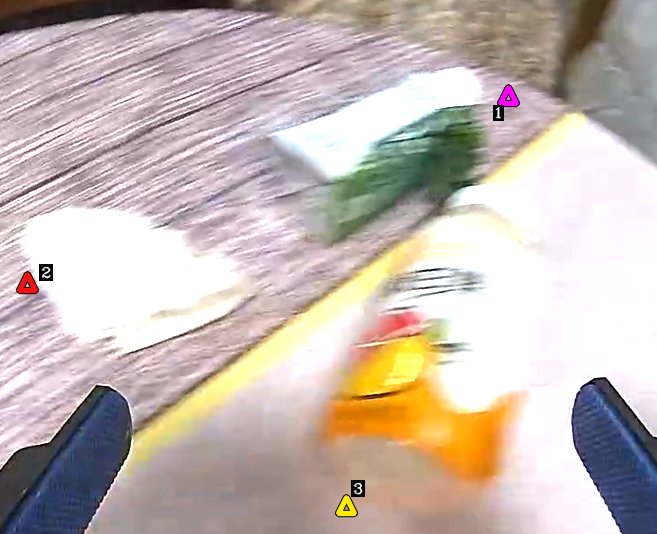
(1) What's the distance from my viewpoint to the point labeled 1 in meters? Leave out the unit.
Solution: 0.389
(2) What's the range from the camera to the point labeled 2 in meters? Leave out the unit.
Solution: 0.235
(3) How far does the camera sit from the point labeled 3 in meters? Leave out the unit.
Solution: 0.187
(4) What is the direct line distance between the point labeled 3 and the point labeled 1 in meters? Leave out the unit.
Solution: 0.323
